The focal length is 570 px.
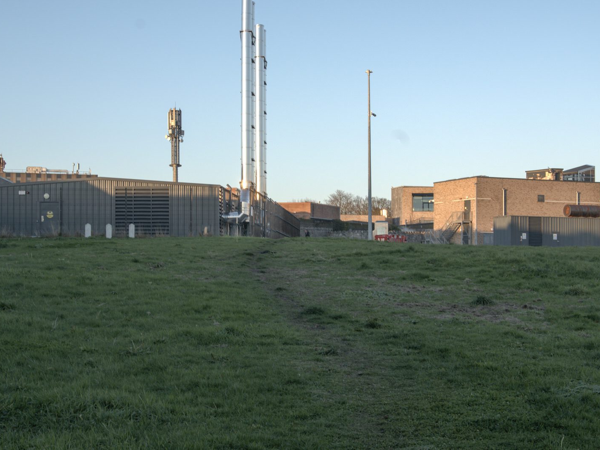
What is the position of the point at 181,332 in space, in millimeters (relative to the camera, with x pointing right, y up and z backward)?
(-2069, -1870, -9968)

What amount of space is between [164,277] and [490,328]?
8.81m

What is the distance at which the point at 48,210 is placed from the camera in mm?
39010

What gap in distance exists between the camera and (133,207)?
38802 millimetres

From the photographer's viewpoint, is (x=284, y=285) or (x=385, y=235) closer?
(x=284, y=285)

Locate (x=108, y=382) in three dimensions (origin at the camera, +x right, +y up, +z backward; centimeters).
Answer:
(-238, -196, -710)

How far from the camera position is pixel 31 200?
129 ft

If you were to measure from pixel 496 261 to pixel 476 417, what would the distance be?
14219mm

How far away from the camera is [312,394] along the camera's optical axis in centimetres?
715

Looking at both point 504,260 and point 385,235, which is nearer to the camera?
point 504,260

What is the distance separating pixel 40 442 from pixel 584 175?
278 feet

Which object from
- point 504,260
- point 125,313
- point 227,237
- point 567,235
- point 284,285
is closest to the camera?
point 125,313

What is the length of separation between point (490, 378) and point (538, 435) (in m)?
1.95

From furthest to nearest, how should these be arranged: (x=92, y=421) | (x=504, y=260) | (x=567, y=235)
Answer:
(x=567, y=235) → (x=504, y=260) → (x=92, y=421)

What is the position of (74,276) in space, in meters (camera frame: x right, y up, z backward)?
(-5.76, -1.31, -14.54)

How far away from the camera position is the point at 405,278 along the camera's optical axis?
17823 millimetres

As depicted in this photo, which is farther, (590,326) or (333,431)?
(590,326)

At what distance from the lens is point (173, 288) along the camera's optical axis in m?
14.3

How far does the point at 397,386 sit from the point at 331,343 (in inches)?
94.5

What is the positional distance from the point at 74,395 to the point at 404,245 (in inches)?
817

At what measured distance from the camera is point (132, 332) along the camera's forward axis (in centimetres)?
980

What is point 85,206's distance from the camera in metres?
38.9

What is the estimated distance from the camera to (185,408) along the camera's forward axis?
6.39 metres
